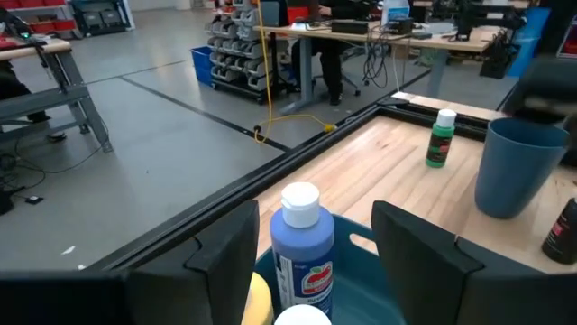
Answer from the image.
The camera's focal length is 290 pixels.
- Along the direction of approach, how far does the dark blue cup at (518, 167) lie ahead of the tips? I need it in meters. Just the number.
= 0.231
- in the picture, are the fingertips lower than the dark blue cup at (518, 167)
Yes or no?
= Yes
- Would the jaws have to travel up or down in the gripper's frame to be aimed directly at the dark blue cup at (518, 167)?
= down
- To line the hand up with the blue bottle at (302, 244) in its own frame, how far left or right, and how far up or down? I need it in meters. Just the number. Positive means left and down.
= (0.002, 0.066)
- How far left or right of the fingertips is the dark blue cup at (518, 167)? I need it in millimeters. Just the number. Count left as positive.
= -264
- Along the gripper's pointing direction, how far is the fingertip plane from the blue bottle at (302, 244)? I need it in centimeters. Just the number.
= 7.7
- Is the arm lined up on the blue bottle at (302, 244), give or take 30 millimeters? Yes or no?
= No
